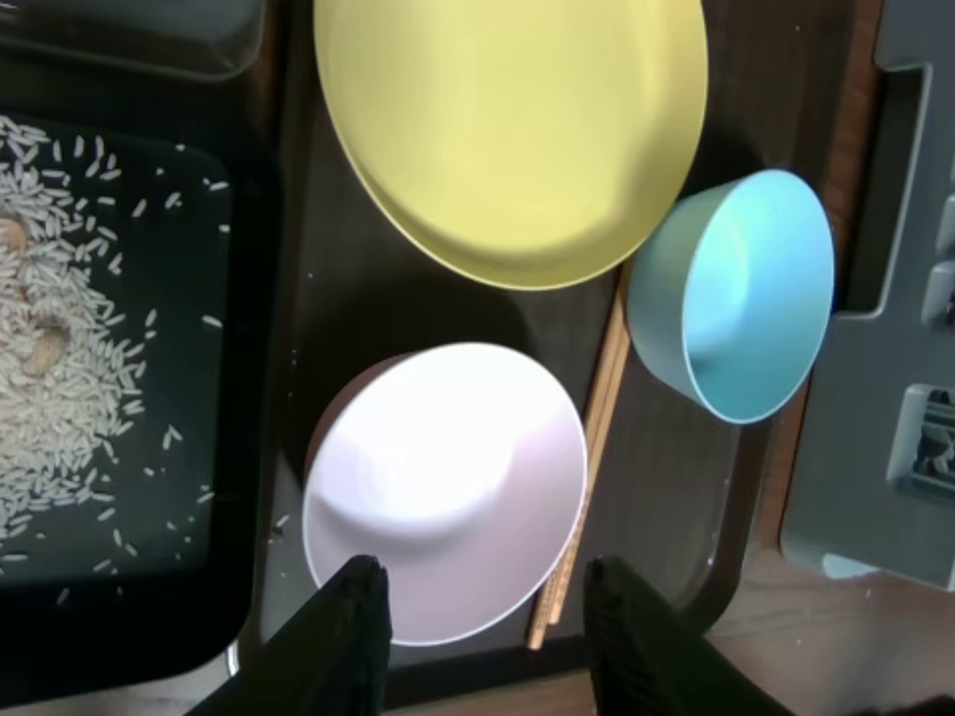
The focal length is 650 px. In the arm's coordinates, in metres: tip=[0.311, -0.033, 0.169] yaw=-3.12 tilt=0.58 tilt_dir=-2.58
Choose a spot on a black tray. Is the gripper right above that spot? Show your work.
Black tray: pixel (8, 653)
Spot straight below the gripper: (263, 390)
Error right in the picture ≈ -0.083 m
Error up in the picture ≈ -0.084 m
Picture right, in the arm's axes = (cos(yaw), sin(yaw)) = (cos(-3.12), sin(-3.12)) = (-1.000, -0.022)
Picture up, in the arm's axes = (-sin(yaw), cos(yaw)) = (0.022, -1.000)
Move = error right × picture right + error up × picture up = -0.083 × (-1.000, -0.022) + (-0.084) × (0.022, -1.000) = (0.081, 0.086) m
Target = tip + move = (0.311, -0.033) + (0.081, 0.086) = (0.392, 0.053) m
Length of the move = √(0.081² + 0.086²) = 0.118 m
Lined up (within 0.02 m)? 0.118 ≥ 0.02, so no
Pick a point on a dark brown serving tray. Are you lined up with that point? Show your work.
Dark brown serving tray: pixel (381, 305)
Spot straight below the gripper: (263, 390)
Error right in the picture ≈ 0.053 m
Error up in the picture ≈ 0.026 m
Picture right, in the arm's axes = (cos(yaw), sin(yaw)) = (cos(-3.12), sin(-3.12)) = (-1.000, -0.022)
Picture up, in the arm's axes = (-sin(yaw), cos(yaw)) = (0.022, -1.000)
Move = error right × picture right + error up × picture up = 0.053 × (-1.000, -0.022) + 0.026 × (0.022, -1.000) = (-0.052, -0.027) m
Target = tip + move = (0.311, -0.033) + (-0.052, -0.027) = (0.259, -0.060) m
Length of the move = √((-0.052)² + (-0.027)²) = 0.059 m
Lined up (within 0.02 m)? 0.059 ≥ 0.02, so no
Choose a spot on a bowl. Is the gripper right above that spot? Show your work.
Bowl: pixel (729, 299)
Spot straight below the gripper: (263, 390)
Error right in the picture ≈ 0.254 m
Error up in the picture ≈ 0.023 m
Picture right, in the arm's axes = (cos(yaw), sin(yaw)) = (cos(-3.12), sin(-3.12)) = (-1.000, -0.022)
Picture up, in the arm's axes = (-sin(yaw), cos(yaw)) = (0.022, -1.000)
Move = error right × picture right + error up × picture up = 0.254 × (-1.000, -0.022) + 0.023 × (0.022, -1.000) = (-0.253, -0.029) m
Target = tip + move = (0.311, -0.033) + (-0.253, -0.029) = (0.058, -0.062) m
Length of the move = √((-0.253)² + (-0.029)²) = 0.255 m
Lined up (within 0.02 m)? 0.255 ≥ 0.02, so no
